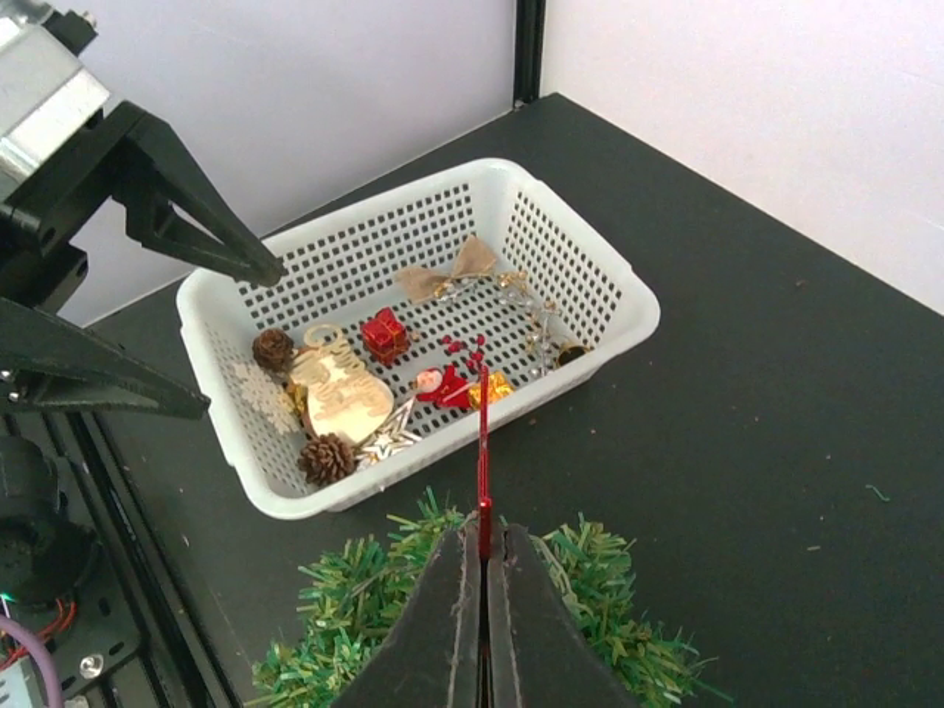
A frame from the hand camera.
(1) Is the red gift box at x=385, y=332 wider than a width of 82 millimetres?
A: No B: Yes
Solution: A
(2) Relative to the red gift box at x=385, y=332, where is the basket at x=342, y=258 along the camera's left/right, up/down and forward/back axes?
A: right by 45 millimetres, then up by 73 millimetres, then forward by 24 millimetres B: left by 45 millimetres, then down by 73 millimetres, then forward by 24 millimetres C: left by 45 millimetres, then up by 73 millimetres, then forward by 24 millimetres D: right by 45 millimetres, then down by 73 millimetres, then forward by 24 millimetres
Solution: C
